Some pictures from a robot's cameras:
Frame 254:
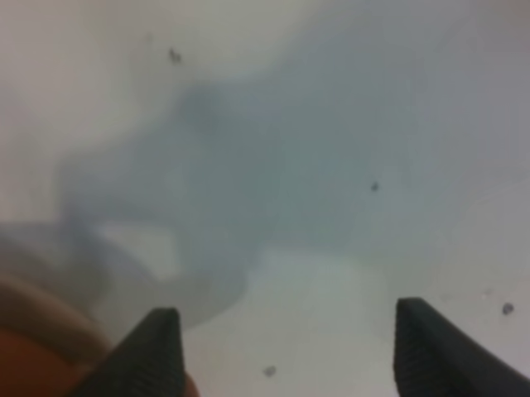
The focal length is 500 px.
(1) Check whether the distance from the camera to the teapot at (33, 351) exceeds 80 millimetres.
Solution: yes
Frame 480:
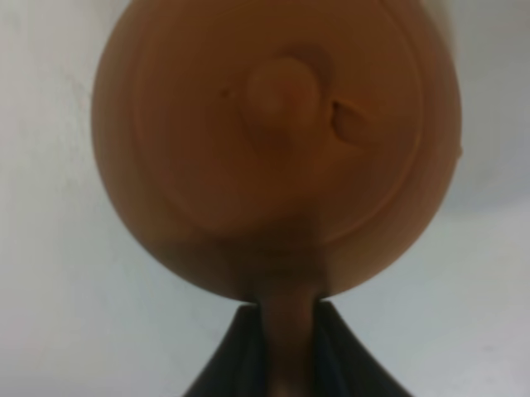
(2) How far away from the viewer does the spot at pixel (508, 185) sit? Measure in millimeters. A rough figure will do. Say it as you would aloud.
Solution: one hundred ninety-nine millimetres
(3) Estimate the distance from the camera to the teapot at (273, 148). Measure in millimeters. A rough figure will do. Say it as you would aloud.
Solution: one hundred fifty-nine millimetres
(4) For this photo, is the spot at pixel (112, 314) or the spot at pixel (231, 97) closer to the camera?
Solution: the spot at pixel (231, 97)
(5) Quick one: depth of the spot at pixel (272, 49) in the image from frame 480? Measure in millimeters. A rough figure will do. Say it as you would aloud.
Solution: one hundred fifty-eight millimetres
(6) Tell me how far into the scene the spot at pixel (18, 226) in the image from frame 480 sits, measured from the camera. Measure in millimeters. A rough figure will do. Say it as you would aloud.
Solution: one hundred ninety-nine millimetres
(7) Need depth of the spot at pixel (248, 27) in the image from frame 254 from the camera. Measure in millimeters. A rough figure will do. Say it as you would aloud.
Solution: one hundred fifty millimetres
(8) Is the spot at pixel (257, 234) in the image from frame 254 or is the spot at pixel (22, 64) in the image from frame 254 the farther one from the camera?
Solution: the spot at pixel (257, 234) in the image from frame 254
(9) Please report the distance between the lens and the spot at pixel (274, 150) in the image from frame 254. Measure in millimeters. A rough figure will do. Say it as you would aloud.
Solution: one hundred fifty-nine millimetres
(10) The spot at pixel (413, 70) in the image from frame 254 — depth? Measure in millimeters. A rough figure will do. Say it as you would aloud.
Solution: one hundred sixty-two millimetres
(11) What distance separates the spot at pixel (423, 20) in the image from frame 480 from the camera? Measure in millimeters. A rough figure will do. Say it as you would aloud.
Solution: one hundred seventy-four millimetres
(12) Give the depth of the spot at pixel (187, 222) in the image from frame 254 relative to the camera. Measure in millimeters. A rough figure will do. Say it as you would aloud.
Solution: one hundred fifty-nine millimetres
